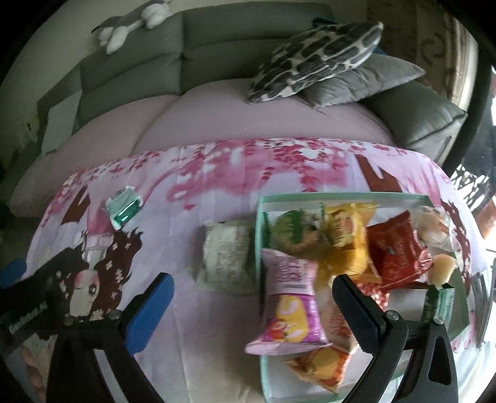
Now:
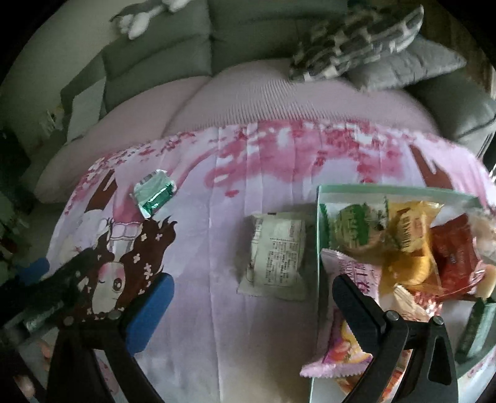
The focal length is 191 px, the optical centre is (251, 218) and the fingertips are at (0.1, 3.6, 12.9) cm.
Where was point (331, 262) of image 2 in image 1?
[269, 258]
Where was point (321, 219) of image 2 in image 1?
[263, 224]
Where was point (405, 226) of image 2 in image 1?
[337, 225]
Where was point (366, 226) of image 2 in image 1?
[301, 227]
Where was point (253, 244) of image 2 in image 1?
[205, 247]
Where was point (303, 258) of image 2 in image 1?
[248, 257]
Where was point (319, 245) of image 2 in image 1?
[260, 246]
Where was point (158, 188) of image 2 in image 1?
[127, 202]
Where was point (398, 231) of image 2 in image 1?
[332, 230]
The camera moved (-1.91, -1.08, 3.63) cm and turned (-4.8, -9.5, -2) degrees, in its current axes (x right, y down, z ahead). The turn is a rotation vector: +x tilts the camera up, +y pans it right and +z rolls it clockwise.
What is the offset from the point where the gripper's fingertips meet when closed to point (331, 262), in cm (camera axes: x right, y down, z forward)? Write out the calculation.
Same point in image 1: (269, 258)
Lens distortion: too large to triangulate
Depth ≈ 14.5 cm
Right of the camera ≈ 6.6 cm
Down from the camera ≈ 3.6 cm
Offset = (right, down, depth) - fingertips = (6.6, 3.6, 14.5) - (0.1, 3.6, 12.9) = (6.5, 0.0, 1.6) cm
If I closed now, would that point be between the fingertips? no
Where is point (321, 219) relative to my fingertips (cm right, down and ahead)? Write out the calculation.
Same point in image 1: (263, 224)
Lens distortion: too large to triangulate
Depth ≈ 17.8 cm
Right of the camera ≈ 6.8 cm
Down from the camera ≈ 0.0 cm
Offset = (right, down, depth) - fingertips = (6.8, 0.0, 17.8) - (0.1, 3.6, 12.9) = (6.7, -3.6, 4.9) cm
If I closed now, would that point be between the fingertips? no
